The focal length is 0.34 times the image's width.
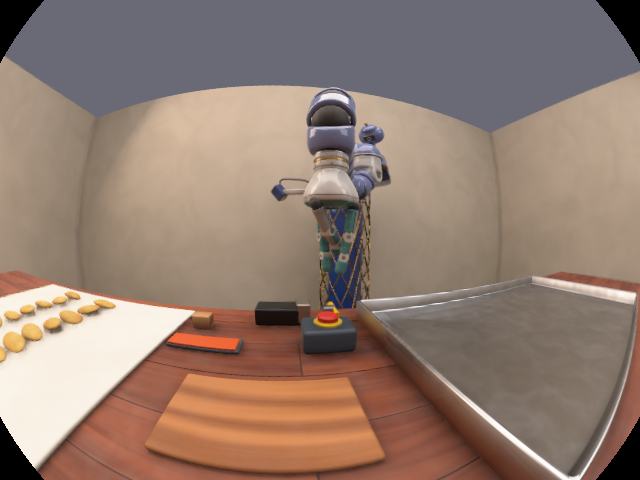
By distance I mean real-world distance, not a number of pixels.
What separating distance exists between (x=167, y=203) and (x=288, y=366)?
1900mm

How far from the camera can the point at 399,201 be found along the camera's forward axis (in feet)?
6.179

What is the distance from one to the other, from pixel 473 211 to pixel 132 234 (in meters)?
3.505

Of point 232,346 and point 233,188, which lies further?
point 233,188

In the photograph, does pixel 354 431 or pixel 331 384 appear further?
pixel 331 384

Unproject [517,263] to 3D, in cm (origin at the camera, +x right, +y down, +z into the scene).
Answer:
(228.0, 27.1, 181.3)

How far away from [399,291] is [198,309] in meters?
1.787

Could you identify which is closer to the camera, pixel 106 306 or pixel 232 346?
pixel 232 346

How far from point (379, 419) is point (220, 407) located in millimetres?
172

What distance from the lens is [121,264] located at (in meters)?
1.521

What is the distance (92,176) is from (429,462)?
3.042 meters

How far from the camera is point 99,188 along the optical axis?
144.3 centimetres

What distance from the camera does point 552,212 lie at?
4.338 ft

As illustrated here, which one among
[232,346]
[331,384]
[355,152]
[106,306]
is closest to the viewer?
[331,384]

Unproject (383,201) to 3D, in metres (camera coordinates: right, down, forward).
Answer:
(0.557, -0.338, 1.861)

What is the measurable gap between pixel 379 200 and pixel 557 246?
77.76 inches

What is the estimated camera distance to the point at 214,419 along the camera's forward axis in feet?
0.499

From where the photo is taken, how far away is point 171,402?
0.157 m

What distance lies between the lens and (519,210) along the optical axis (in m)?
1.781

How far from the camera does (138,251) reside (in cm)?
155.4

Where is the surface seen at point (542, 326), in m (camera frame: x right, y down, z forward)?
(0.475, 0.185, 0.270)

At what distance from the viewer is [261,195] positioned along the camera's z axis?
1.713m

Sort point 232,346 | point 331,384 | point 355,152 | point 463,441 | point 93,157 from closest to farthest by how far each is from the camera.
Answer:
1. point 463,441
2. point 331,384
3. point 232,346
4. point 355,152
5. point 93,157
